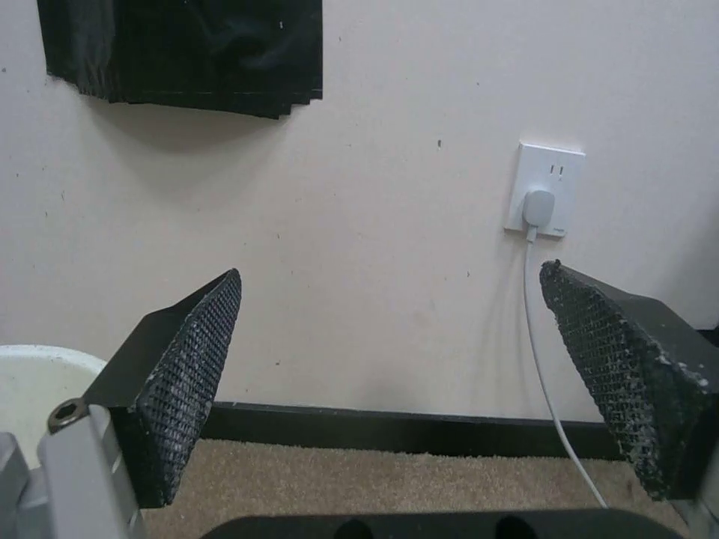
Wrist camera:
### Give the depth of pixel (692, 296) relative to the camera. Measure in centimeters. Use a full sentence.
In this image, the depth of pixel (692, 296) is roughly 52.0 cm.

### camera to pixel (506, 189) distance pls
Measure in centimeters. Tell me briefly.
Pixel (506, 189) appears at a camera distance of 47.8 cm.

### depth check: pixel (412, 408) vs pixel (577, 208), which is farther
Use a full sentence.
Between pixel (412, 408) and pixel (577, 208), the more distant from the lens is pixel (412, 408).

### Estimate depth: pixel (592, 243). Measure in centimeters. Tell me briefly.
The picture puts pixel (592, 243) at a depth of 50.1 cm.

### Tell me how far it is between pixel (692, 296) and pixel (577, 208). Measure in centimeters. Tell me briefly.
Straight-line distance, pixel (692, 296) to pixel (577, 208): 21.4 cm.

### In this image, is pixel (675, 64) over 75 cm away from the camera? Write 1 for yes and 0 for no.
0

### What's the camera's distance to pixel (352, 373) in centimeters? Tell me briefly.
Measured from the camera, pixel (352, 373) is 55.8 cm away.

